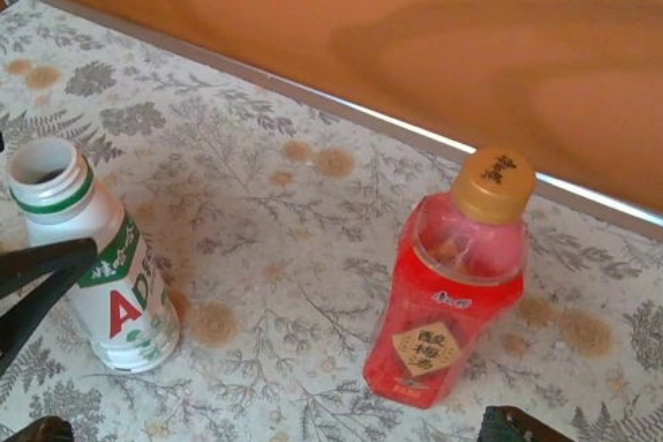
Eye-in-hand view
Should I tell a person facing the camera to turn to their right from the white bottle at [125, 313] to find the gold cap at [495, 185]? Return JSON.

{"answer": "no"}

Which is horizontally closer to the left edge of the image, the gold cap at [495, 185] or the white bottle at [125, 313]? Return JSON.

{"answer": "the white bottle"}

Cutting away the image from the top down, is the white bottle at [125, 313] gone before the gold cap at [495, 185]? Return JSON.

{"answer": "no"}

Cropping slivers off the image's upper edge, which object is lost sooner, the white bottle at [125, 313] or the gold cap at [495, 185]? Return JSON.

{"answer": "the gold cap"}

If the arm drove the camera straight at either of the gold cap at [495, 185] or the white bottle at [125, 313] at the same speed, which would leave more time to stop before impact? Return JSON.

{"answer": "the white bottle"}

